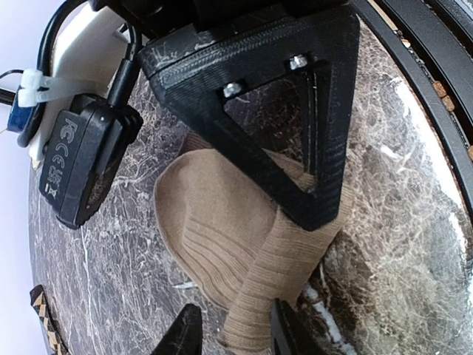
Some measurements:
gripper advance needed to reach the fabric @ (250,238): 42 millimetres
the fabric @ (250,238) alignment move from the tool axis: Right by 8 millimetres / up by 4 millimetres
